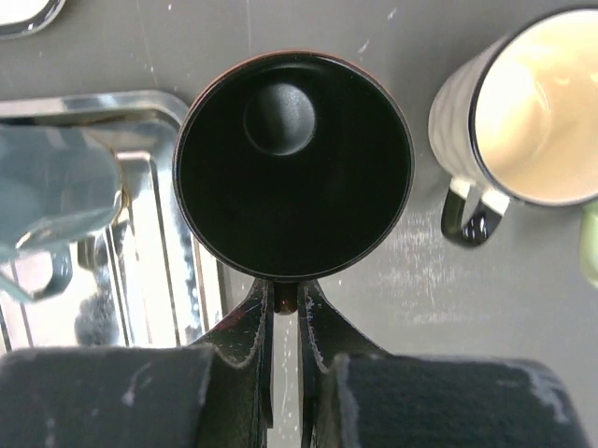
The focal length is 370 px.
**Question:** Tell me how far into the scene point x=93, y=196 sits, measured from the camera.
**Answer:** 24.0 cm

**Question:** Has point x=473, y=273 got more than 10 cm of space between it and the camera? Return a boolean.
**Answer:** true

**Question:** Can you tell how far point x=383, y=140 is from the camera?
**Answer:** 11.6 cm

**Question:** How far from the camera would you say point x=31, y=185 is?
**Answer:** 19.2 cm

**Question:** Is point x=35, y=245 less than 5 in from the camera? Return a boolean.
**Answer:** false

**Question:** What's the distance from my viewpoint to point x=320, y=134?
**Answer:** 15.2 cm

